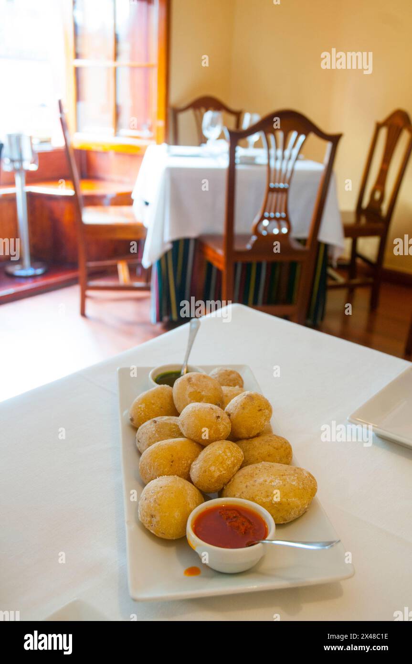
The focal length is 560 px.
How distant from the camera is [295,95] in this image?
3.86 metres

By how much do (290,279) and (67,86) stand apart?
1.95 meters

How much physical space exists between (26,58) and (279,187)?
2.12 metres

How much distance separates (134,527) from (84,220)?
7.75 feet

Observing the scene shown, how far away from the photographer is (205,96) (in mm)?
3586

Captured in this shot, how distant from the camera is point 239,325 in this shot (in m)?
1.16

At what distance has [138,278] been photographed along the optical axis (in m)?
3.62

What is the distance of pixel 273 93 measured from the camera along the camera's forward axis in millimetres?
3932

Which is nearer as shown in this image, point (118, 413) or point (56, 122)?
point (118, 413)

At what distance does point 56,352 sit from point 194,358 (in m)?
1.57

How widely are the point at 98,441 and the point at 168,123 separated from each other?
3.31 meters

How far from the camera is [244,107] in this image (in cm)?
407

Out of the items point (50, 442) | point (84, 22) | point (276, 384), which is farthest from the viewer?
point (84, 22)

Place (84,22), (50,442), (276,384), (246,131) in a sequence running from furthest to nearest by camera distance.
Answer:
(84,22), (246,131), (276,384), (50,442)

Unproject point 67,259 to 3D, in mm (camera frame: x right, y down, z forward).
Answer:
(-895, -471, 3641)

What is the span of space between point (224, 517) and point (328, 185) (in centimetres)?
204

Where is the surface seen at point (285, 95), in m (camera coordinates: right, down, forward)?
(0.55, -1.64, 3.89)

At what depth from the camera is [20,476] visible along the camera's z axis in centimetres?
68

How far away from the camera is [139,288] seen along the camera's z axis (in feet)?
9.63

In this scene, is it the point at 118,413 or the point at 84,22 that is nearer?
the point at 118,413

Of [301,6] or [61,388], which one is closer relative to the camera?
[61,388]

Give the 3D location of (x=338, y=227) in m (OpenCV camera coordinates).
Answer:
(0.60, -0.48, 2.57)

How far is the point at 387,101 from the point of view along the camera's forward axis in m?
3.55
